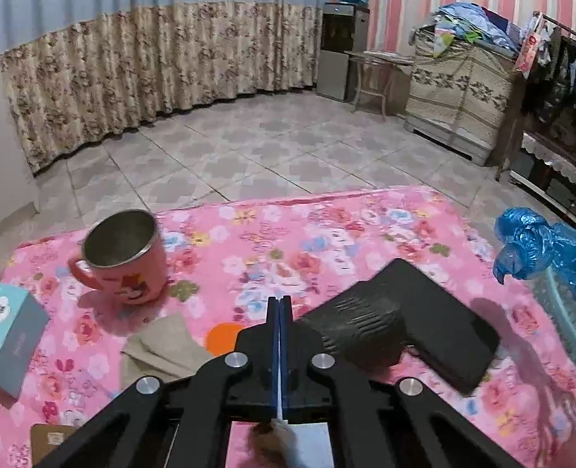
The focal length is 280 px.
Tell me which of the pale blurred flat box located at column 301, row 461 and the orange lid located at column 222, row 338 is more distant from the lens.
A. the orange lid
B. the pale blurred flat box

A

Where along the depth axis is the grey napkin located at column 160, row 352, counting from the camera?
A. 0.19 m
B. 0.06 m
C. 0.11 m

A

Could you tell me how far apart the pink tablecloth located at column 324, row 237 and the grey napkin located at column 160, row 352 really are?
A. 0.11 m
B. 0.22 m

B

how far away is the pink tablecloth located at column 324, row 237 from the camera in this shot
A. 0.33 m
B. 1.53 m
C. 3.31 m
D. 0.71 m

A

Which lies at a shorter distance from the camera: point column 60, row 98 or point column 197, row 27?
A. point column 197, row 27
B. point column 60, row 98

B

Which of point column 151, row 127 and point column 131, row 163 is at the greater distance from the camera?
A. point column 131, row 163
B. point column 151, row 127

B

